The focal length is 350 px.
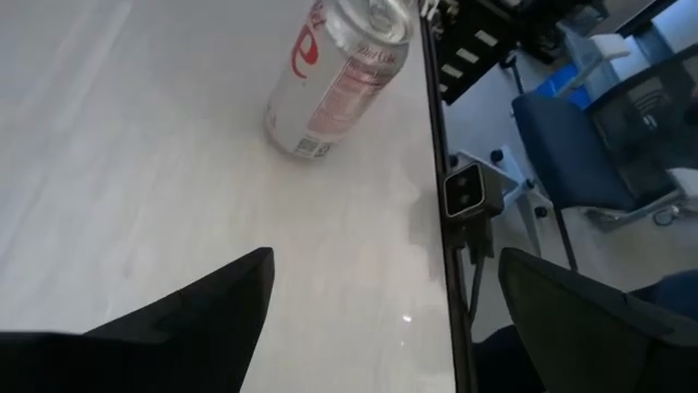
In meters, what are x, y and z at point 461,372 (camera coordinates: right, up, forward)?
(0.085, -0.133, 0.270)

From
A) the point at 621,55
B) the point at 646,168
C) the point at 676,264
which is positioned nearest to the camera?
the point at 621,55

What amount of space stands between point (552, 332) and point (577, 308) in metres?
0.011

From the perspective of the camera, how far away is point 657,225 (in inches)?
103.25

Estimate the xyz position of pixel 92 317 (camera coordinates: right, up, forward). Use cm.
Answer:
(-13.3, -6.0, 17.9)

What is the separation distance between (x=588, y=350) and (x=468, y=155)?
1.817m

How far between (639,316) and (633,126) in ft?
6.195

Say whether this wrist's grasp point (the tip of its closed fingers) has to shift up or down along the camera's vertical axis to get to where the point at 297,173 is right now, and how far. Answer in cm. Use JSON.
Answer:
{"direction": "up", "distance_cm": 4.0}

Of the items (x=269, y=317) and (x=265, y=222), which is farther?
(x=265, y=222)

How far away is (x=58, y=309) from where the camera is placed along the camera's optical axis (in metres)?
0.174

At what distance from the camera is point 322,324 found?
0.236 metres

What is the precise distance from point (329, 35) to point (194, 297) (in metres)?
0.169

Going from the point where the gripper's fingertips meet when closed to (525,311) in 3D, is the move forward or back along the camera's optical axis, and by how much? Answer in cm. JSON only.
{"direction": "back", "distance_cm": 2.0}

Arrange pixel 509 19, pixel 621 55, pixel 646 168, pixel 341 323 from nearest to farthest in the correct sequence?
pixel 341 323
pixel 509 19
pixel 621 55
pixel 646 168

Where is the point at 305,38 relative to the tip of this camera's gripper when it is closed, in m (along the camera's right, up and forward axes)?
(-0.037, 0.114, 0.099)

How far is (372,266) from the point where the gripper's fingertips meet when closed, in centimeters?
16.9

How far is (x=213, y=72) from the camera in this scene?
0.281m

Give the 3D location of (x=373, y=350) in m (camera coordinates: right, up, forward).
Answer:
(0.015, -0.105, 0.245)

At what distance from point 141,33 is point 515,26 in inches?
23.66

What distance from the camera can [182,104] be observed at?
25.6cm

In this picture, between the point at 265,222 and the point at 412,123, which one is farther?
the point at 412,123

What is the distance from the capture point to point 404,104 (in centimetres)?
38.5

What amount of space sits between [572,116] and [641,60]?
134.5 centimetres

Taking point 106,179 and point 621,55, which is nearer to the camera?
point 106,179

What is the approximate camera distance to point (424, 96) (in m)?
0.411

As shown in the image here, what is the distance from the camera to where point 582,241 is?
2.018m

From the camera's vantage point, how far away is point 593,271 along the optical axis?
1.945 meters
